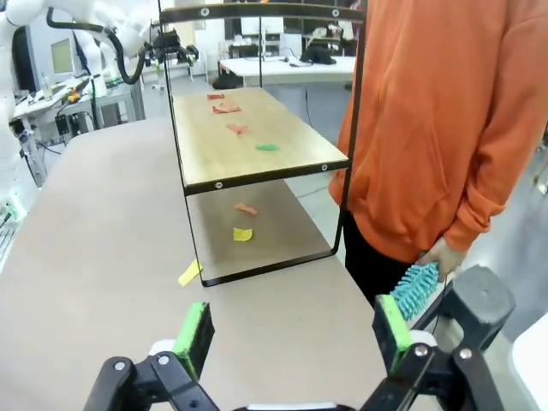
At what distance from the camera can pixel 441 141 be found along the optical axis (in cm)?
47.0

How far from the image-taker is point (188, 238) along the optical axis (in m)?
0.502

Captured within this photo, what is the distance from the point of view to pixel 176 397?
7.8cm

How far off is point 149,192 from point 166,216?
11.0 centimetres

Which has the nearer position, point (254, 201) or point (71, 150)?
point (254, 201)

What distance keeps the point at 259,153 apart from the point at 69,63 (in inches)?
123.68

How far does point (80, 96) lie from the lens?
205.6 cm

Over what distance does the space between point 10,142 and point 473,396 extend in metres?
1.094

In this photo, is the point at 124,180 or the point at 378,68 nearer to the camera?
the point at 378,68

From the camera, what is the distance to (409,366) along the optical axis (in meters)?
0.081

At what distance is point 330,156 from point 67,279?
1.476 ft

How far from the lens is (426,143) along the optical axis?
1.600ft

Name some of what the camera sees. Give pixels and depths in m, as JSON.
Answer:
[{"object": "teal brush", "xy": [414, 288], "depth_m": 0.599}, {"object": "person", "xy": [429, 128], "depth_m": 0.472}]

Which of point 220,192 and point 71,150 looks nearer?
point 220,192

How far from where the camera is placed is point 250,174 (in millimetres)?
329

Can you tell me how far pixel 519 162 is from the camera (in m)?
0.384

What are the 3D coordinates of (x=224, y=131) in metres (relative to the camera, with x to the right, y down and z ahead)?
(-0.057, -0.118, 0.431)

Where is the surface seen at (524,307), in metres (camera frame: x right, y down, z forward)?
(1.308, 0.470, 1.131)
